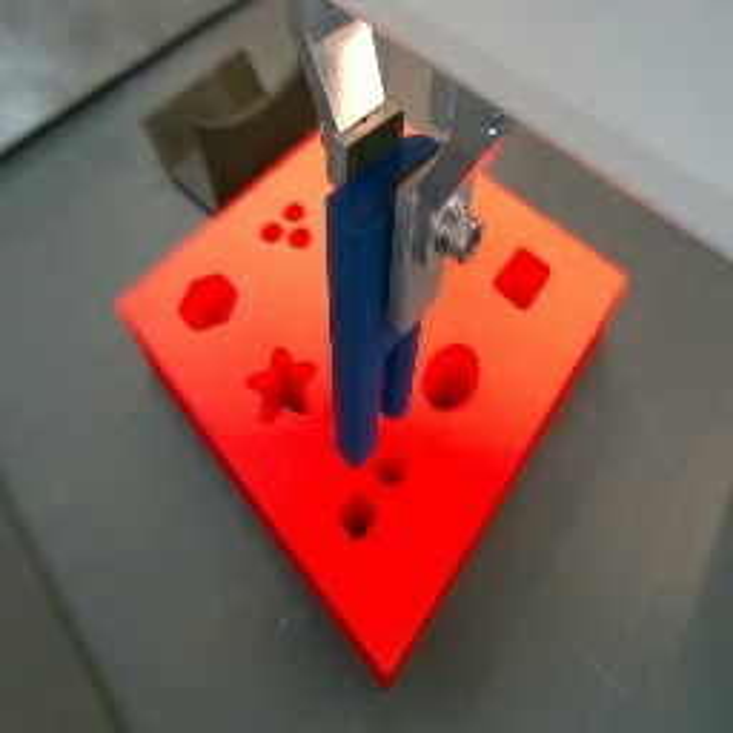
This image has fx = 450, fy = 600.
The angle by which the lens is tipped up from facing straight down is 35°.
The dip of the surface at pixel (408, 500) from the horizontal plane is 0°.
